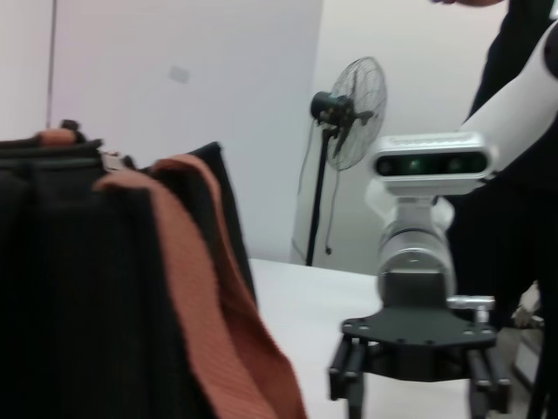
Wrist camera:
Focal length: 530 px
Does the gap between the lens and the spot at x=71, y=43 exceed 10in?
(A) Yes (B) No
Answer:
A
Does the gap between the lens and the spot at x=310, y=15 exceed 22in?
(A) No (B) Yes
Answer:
B
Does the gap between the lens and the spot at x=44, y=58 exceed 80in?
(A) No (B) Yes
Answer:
A
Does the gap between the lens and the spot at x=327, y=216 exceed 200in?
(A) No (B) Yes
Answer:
A
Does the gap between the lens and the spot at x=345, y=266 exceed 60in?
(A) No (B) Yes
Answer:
B
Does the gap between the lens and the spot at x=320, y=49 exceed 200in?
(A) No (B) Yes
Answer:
A
